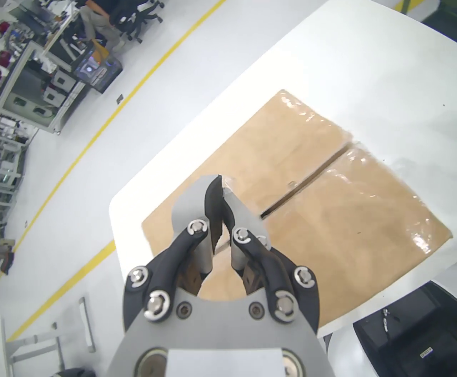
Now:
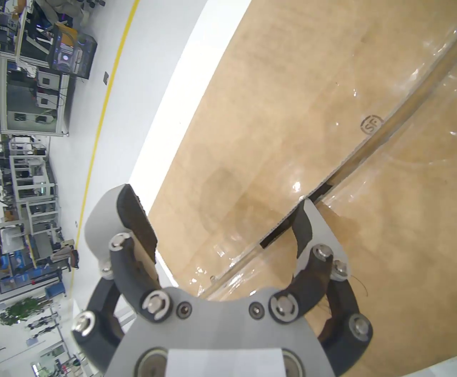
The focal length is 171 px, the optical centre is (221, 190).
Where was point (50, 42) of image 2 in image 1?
[81, 52]
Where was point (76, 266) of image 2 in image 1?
[6, 271]
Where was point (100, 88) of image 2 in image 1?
[111, 105]
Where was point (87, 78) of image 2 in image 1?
[101, 92]
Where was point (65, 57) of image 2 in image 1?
[88, 68]
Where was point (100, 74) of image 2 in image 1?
[116, 94]
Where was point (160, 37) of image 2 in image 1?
[180, 86]
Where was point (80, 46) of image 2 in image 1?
[106, 66]
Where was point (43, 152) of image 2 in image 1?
[24, 141]
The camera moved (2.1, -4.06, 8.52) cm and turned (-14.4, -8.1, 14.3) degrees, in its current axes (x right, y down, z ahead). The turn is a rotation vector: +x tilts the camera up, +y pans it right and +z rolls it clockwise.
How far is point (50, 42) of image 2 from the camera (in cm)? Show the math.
Match in image 1: (81, 52)
Lens distortion: too large to triangulate
Depth by eye ≈ 166.9 cm
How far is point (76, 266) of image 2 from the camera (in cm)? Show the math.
Match in image 1: (6, 271)
Lens distortion: too large to triangulate
Depth by eye ≈ 322.7 cm
